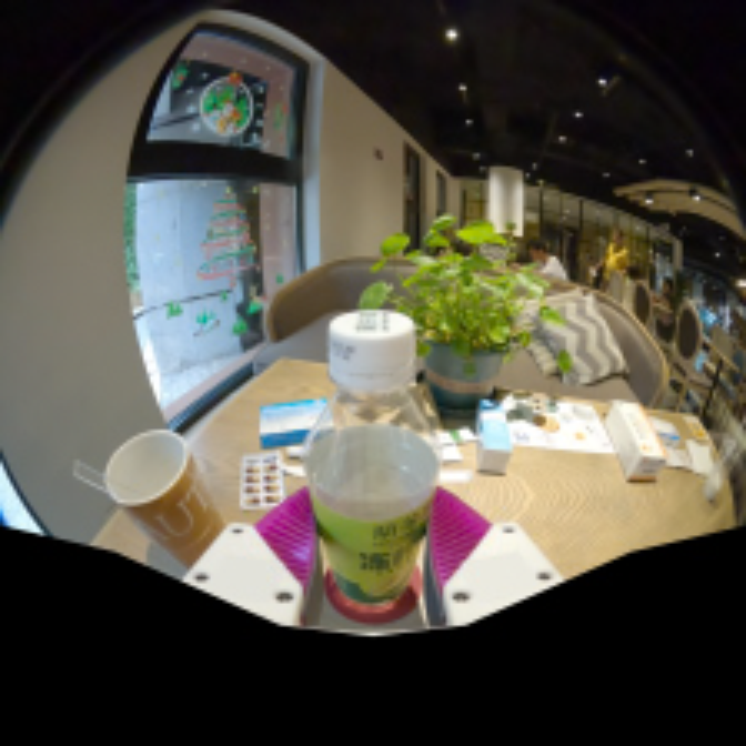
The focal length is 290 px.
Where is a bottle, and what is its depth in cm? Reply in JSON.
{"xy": [371, 461], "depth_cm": 9.2}
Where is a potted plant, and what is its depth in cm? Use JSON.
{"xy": [464, 308], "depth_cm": 37.3}
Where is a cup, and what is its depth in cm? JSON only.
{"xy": [154, 474], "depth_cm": 19.8}
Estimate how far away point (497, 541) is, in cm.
8.5
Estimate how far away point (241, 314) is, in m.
1.29
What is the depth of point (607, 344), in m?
0.97
